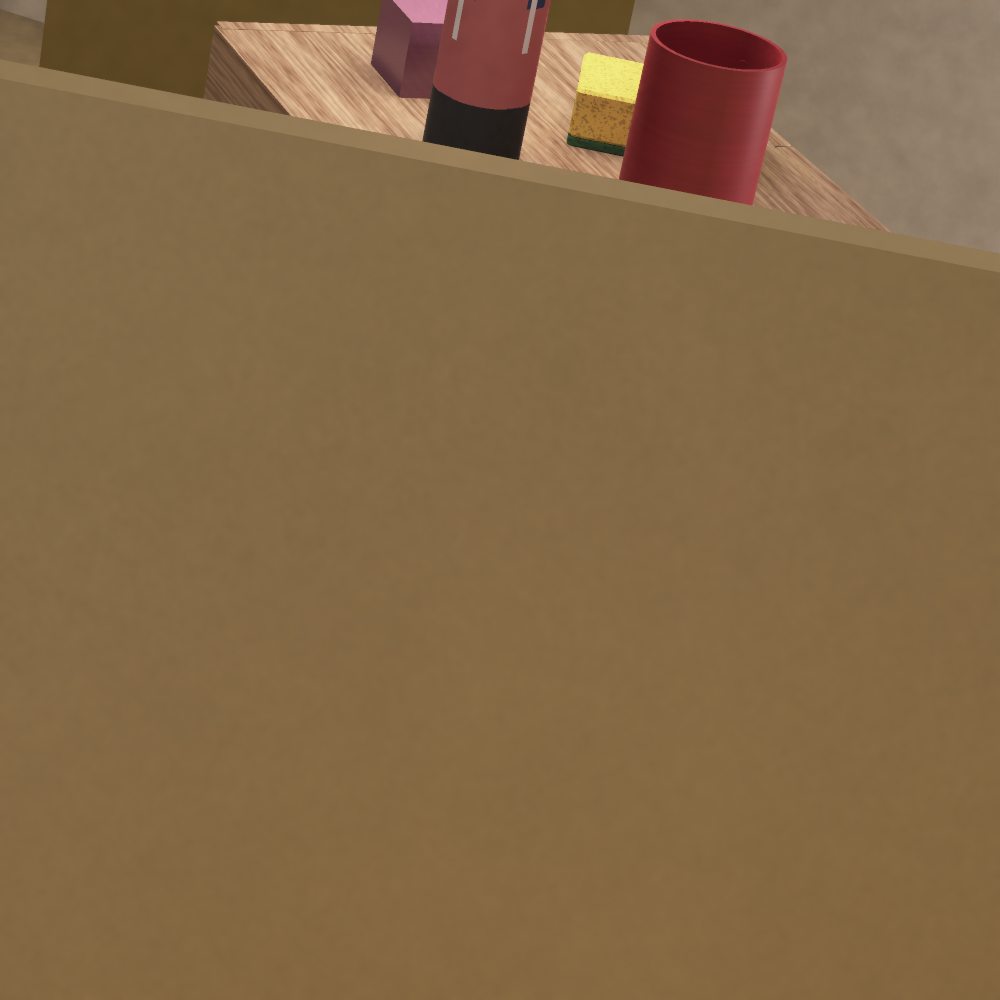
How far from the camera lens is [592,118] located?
1891 millimetres

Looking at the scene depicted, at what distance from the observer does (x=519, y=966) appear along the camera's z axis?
1.341 metres

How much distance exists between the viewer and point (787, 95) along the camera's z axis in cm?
460.8

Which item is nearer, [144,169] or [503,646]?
[144,169]

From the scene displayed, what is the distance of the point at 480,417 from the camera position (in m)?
1.220

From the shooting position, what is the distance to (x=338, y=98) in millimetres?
1900

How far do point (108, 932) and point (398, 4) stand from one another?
0.773 metres

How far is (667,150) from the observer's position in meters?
1.774

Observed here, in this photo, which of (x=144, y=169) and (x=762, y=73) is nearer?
(x=144, y=169)

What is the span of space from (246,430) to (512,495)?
0.362ft

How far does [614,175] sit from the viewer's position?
6.136 feet

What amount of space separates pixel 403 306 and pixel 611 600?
6.06 inches

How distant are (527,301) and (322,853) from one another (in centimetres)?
27.5

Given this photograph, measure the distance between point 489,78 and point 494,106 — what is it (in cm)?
1.8

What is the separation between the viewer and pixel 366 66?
77.16 inches

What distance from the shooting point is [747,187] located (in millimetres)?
1795

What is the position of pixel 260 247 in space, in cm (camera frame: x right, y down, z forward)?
(-9.3, -9.8, 119.2)

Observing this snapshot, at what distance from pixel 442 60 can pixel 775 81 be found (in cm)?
20.2

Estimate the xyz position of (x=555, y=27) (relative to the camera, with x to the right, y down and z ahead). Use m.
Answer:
(0.064, -0.543, 3.512)

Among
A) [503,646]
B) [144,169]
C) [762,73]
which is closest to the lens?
[144,169]

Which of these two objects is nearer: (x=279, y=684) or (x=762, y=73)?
(x=279, y=684)

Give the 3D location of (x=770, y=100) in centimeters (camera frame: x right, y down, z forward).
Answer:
(15.7, -23.2, 177.2)

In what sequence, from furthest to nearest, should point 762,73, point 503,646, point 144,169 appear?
point 762,73 > point 503,646 > point 144,169
